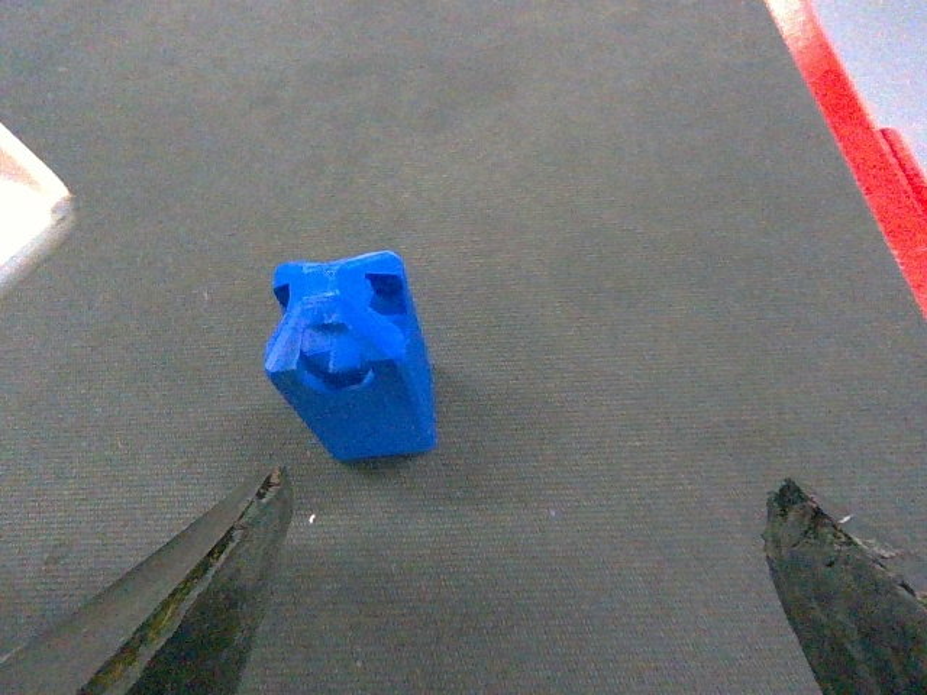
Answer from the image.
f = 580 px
How big is the sideways gap from the hand to the red strip @ column 884, row 165, and which way?
Answer:
0.222 metres right.
